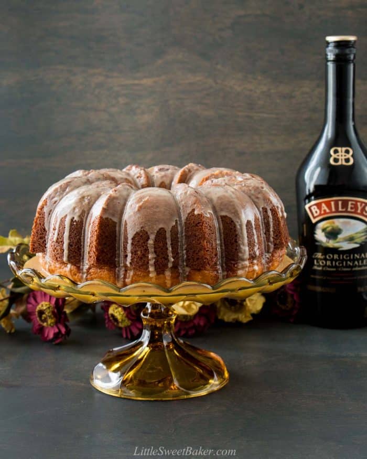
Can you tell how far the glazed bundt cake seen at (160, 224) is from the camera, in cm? Around 99.3 centimetres
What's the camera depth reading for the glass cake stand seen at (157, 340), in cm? Around 110.9 centimetres
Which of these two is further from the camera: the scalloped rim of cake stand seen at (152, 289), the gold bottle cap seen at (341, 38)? The gold bottle cap
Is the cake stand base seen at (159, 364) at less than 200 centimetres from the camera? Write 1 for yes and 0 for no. 1
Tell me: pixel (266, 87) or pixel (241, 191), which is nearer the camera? Pixel (241, 191)
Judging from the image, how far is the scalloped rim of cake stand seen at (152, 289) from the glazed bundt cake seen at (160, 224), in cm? Around 6.0 centimetres
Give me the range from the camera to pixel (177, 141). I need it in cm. Around 147.8 centimetres
